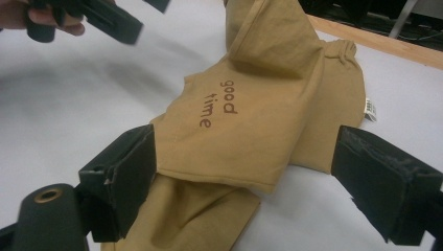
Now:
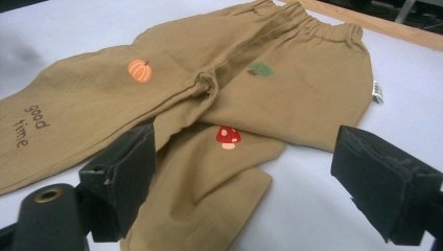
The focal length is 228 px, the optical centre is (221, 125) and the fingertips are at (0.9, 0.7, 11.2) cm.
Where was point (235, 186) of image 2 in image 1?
[222, 208]
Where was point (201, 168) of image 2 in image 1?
[186, 191]
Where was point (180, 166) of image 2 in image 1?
[163, 191]
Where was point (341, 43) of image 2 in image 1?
[334, 59]
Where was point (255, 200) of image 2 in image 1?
[242, 223]
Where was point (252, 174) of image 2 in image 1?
[239, 195]
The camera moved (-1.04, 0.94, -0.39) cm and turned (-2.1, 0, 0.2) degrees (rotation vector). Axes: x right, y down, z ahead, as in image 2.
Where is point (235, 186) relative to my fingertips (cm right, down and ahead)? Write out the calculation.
Match in image 1: (222, 208)
Lens distortion: small
Without the rotation = (222, 208) rotated by (2.1, 0, -0.2) degrees = (222, 199)
Shift in x = 222 - 235 = -13 px
Pixels from centre = 222 - 221 = 1 px
Depth = (focal length × move right - pixels from centre × move ahead) / shift = (228 × (-1.04) - 1 × (-0.39)) / (-13) = (-237.12 - (-0.39)) / (-13) = -236.73 / (-13) = 18.2 cm
Right of the camera = (x - centre x) × depth / focal length = (235 - 221) × 18.2 / 228 = 1.1 cm
Down from the camera = (y - centre y) × depth / focal length = (186 - 125) × 18.2 / 228 = 4.9 cm
From the fingertips = (right, down, depth) - fingertips = (1.1, 4.9, 18.2) - (0.9, 0.7, 11.2) = (0.2, 4.2, 7.0) cm
Between the fingers? no
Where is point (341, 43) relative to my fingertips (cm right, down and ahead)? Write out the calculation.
Match in image 1: (334, 59)
Lens distortion: small
Without the rotation = (334, 59) rotated by (2.1, 0, -0.2) degrees = (335, 49)
Shift in x = 335 - 341 = -6 px, too small to triangulate
Estimated depth ≈ 29.4 cm
Right of the camera = (x - centre x) × depth / focal length = (341 - 221) × 29.4 / 228 = 15.5 cm
Down from the camera = (y - centre y) × depth / focal length = (43 - 125) × 29.4 / 228 = -10.6 cm
From the fingertips = (right, down, depth) - fingertips = (15.5, -10.6, 29.4) - (0.9, 0.7, 11.2) = (14.6, -11.3, 18.2) cm
Between the fingers? no
